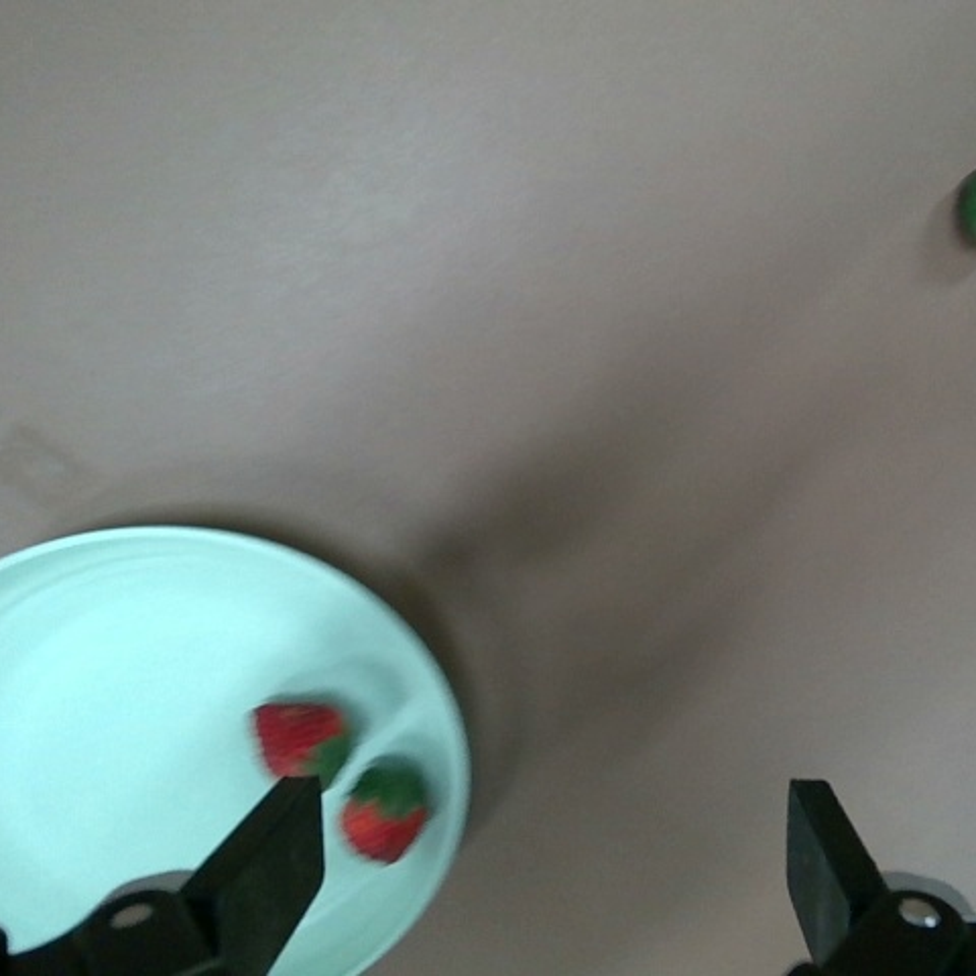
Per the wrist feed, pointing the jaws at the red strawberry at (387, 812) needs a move down.
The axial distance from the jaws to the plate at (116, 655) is 4.4 inches.
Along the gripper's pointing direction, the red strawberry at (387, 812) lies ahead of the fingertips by 4.5 inches.
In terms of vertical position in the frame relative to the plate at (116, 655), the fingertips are further down.
